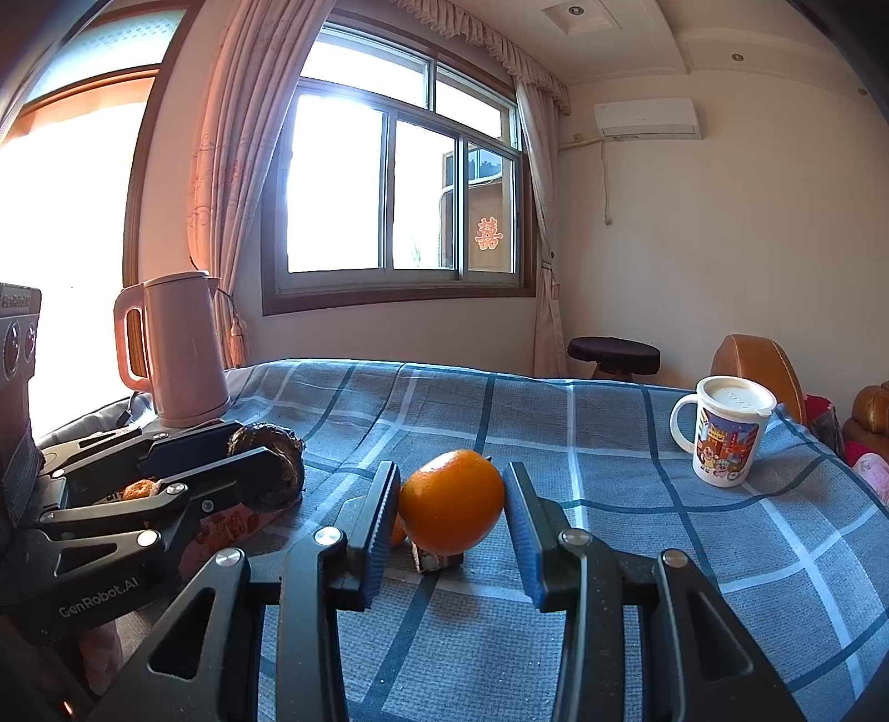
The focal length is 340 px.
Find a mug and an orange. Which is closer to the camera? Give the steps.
Mug: pixel (736, 407), depth ≈ 24.2 cm
Orange: pixel (452, 500), depth ≈ 10.3 cm
Compare the depths: 10.3 < 24.2
Closer to the camera: orange
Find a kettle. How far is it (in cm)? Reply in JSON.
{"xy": [186, 387], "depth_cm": 39.7}
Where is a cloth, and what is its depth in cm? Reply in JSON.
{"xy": [473, 622], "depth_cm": 16.1}
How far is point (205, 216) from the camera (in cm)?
79.3
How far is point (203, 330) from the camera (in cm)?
41.1
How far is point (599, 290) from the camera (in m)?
2.252
